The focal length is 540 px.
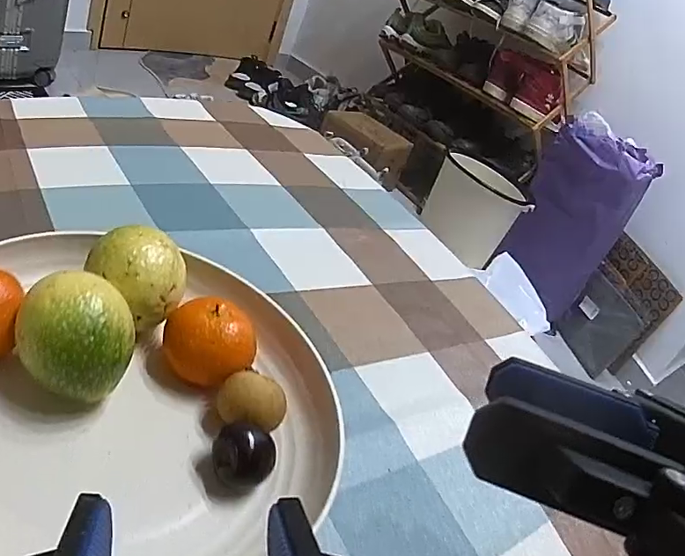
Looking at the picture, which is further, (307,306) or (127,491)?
(307,306)

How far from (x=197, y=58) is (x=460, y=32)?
1224 millimetres

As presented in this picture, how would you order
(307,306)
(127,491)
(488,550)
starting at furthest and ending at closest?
(307,306), (488,550), (127,491)

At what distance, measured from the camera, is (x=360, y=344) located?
0.350m

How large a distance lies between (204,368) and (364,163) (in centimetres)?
144.3

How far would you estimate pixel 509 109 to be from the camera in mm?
1557

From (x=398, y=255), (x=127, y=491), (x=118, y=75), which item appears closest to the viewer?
(x=127, y=491)

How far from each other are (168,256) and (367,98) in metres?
1.810

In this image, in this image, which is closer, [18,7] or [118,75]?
[18,7]

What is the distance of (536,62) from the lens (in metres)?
1.500

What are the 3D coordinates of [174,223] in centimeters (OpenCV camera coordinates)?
(-11.9, -4.1, 37.6)

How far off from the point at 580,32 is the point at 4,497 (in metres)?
1.746

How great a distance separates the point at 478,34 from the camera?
1.738 metres

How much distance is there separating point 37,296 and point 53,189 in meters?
0.194

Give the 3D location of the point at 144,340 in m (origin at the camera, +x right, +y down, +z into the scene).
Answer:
(-0.103, 0.032, 0.268)

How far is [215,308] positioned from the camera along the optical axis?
255mm

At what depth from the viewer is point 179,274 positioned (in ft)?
0.851

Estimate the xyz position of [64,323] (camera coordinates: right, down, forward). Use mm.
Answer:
(-110, 16, 194)

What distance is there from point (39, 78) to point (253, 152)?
162.8cm

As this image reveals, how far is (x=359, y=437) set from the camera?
0.285 metres

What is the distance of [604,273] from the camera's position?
156.2 cm

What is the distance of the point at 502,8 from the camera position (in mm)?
1502

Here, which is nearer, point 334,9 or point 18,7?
point 18,7
